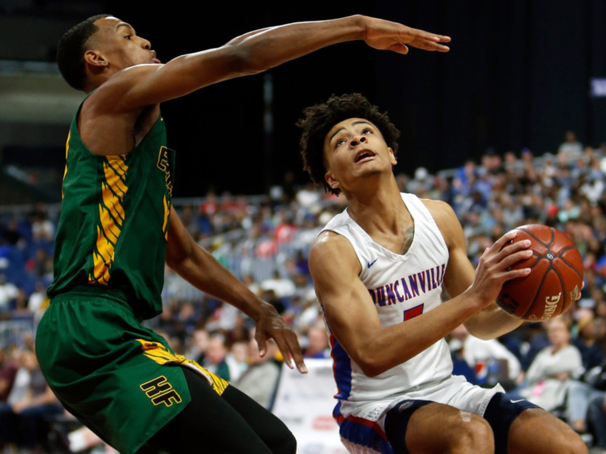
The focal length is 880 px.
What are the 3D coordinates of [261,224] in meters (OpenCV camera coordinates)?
(-0.83, -0.05, 17.67)

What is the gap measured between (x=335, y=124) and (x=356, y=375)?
3.28 feet

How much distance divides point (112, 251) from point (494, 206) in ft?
39.2

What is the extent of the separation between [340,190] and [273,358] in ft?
16.0

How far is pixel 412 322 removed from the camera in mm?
2882

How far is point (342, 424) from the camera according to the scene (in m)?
3.43

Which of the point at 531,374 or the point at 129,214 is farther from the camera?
the point at 531,374

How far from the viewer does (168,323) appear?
13.4 metres

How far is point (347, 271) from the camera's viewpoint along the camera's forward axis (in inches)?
125

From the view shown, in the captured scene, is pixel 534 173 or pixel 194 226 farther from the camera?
pixel 194 226

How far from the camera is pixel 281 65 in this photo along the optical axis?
23684mm

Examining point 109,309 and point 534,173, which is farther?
point 534,173

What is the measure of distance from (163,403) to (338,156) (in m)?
1.24

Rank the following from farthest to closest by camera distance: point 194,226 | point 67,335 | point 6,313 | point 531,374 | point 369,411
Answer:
point 194,226 → point 6,313 → point 531,374 → point 369,411 → point 67,335

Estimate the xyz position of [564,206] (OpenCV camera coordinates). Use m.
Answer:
(3.95, -0.31, 13.34)

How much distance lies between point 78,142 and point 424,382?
5.00ft

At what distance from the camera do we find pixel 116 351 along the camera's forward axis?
8.89 ft

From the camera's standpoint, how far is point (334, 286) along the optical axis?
3136mm

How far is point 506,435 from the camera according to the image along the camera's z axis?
3.04 metres

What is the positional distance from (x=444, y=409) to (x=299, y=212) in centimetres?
1457

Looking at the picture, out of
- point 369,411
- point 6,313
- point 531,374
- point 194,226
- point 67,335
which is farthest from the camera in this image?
point 194,226

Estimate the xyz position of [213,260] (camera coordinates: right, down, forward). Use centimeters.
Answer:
(-35, 13, 348)

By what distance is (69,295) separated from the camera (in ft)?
9.24
